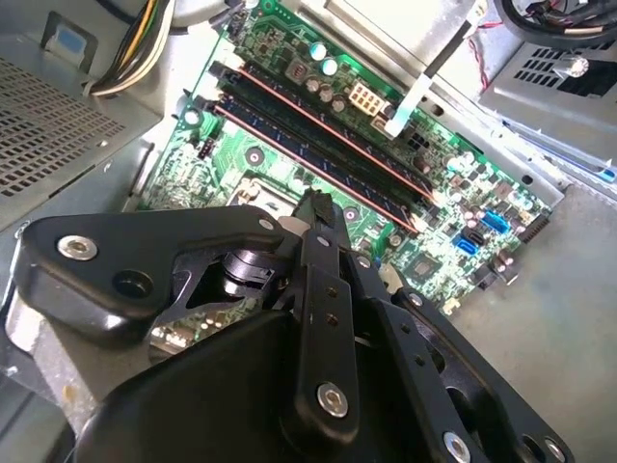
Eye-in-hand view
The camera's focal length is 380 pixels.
The camera sees pixel (173, 371) at a depth of 61 millimeters.
Pixel (194, 27) lies at roughly 205 millimeters from the camera.
The distance from the camera to pixel (488, 52) is 228 millimeters.
distance from pixel (488, 52) to pixel (207, 131) is roughly 177 millimeters
From the look of it, pixel (591, 422) is 187 millimeters from the camera.
The Euclidean distance from pixel (194, 27) to pixel (17, 329) measures 188 millimeters.
The difference in camera distance, pixel (153, 84) minus pixel (17, 329), is 158 millimeters.
